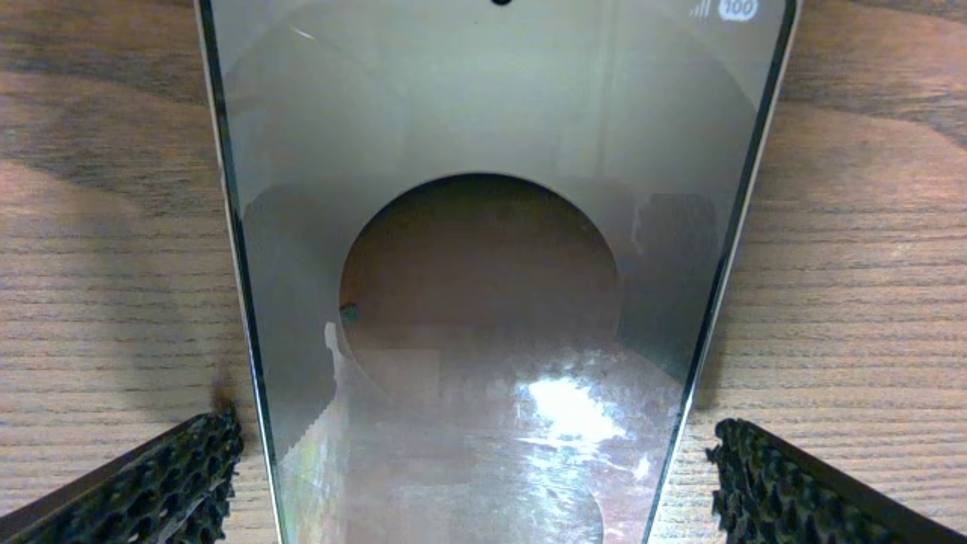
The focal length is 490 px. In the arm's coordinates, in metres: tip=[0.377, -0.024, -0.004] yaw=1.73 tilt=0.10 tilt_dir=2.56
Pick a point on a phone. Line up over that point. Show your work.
Phone: at (499, 302)
Going straight down, the gripper lands at: (481, 434)
Gap right in the picture ~ 0.003 m
Gap up in the picture ~ 0.030 m
Picture right, in the arm's axes = (cos(yaw), sin(yaw)) = (cos(1.73), sin(1.73)) = (-0.159, 0.987)
Picture up, in the arm's axes = (-sin(yaw), cos(yaw)) = (-0.987, -0.159)
Move = gap right * picture right + gap up * picture up = 0.003 * (-0.159, 0.987) + 0.030 * (-0.987, -0.159) = (-0.030, -0.002) m
New position = tip + move = (0.377, -0.024) + (-0.030, -0.002) = (0.347, -0.026) m
Length of the move = sqrt((-0.030)**2 + (-0.002)**2) = 0.030 m
Already lined up (within 0.02 m)? 0.030 >= 0.02, so no
